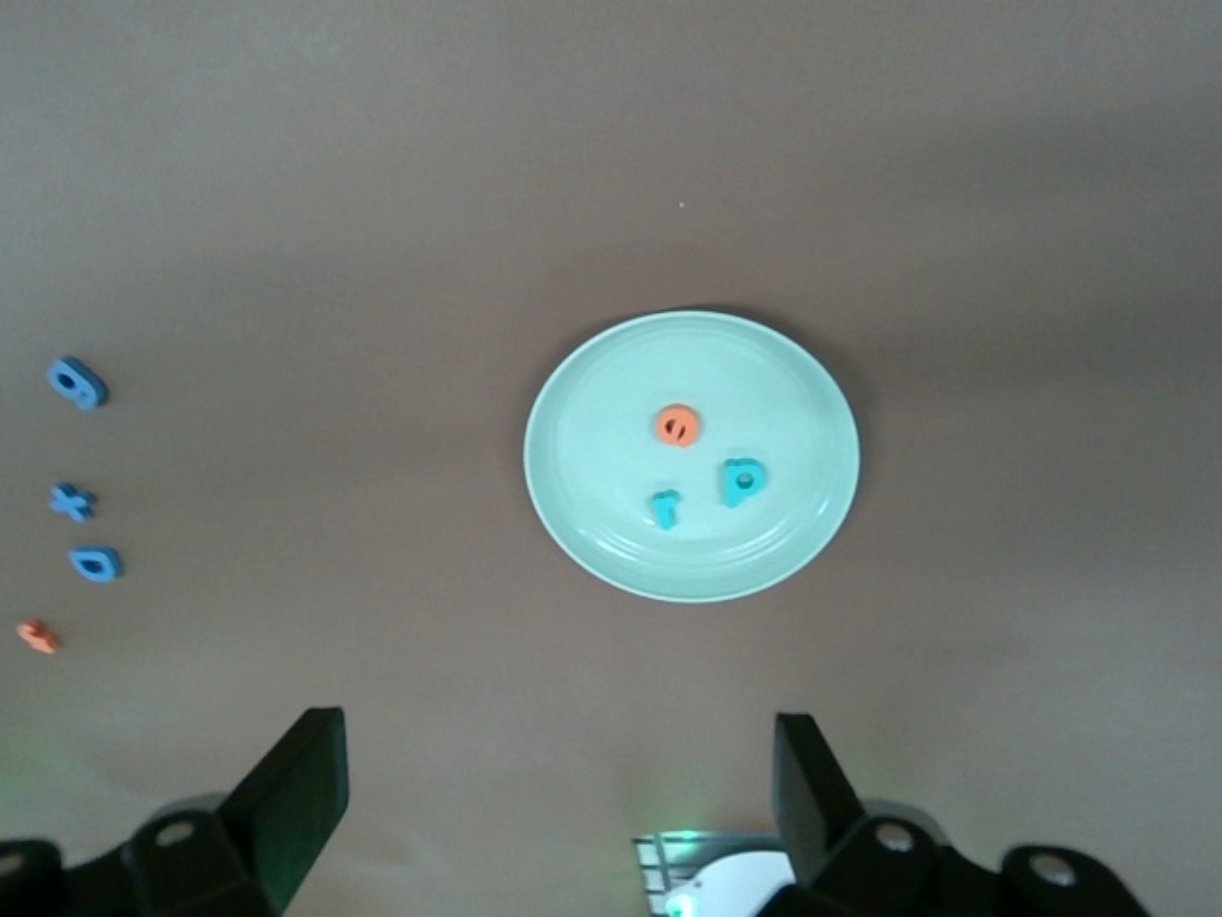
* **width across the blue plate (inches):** 8
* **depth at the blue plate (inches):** 18
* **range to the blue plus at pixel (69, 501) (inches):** 21
